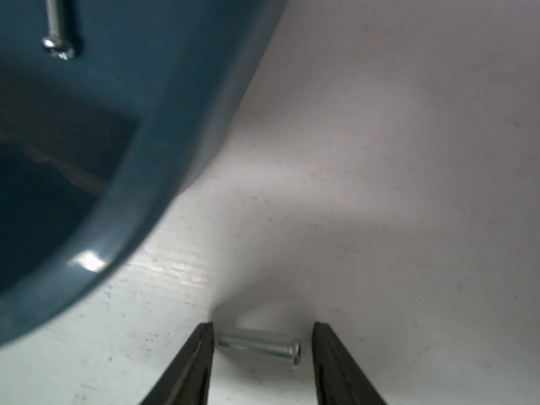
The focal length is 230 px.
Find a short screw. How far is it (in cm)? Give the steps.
Pixel: (246, 342)
Edge pixels: (221, 334), (300, 354)
Span in pixels = √((300 - 221)² + (354 - 334)²) = 81 px
Actual span ≈ 3.5 cm
Distance from the camera = focal length × actual span / span in pixels = 230 × 3.5 / 81 = 9.9 cm
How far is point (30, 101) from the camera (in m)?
0.09
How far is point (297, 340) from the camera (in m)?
0.10
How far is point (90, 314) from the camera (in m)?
0.10
